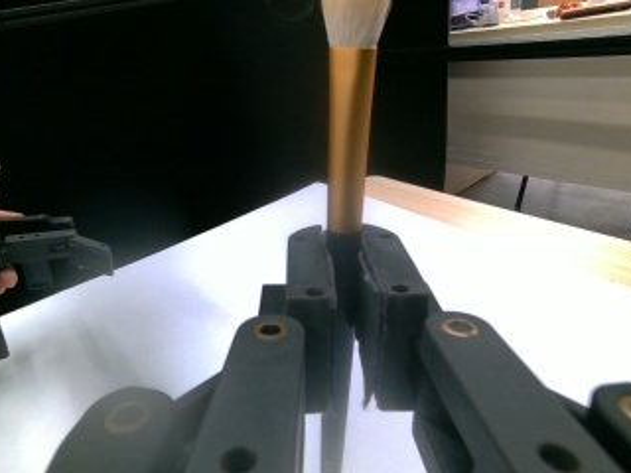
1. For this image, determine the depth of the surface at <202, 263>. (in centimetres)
Approximately 47.5 cm
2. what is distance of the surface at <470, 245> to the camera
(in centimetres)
Approximately 41.5 cm
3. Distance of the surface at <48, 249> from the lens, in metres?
Approximately 0.322 m
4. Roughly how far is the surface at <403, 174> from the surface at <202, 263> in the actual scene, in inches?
Approximately 44.6 in
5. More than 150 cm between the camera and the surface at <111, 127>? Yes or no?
No
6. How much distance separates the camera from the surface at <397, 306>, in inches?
Approximately 2.9 in
